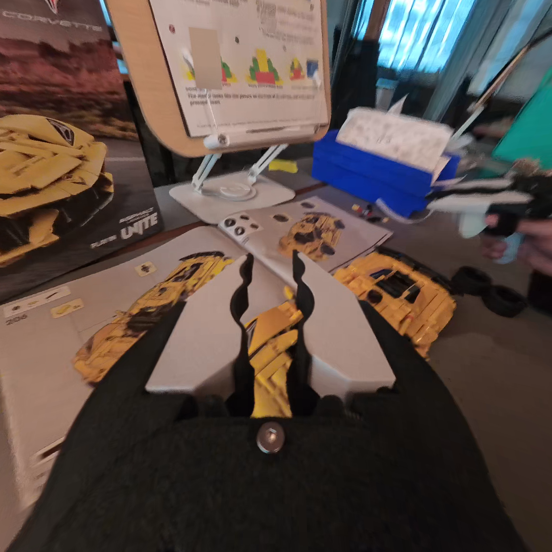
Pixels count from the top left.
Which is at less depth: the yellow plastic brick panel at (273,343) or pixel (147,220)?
the yellow plastic brick panel at (273,343)
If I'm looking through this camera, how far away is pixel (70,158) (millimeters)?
237 mm
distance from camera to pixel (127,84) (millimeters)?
1228 mm
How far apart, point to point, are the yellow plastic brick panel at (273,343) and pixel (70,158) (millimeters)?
276 mm
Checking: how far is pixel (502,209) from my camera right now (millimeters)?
282 mm
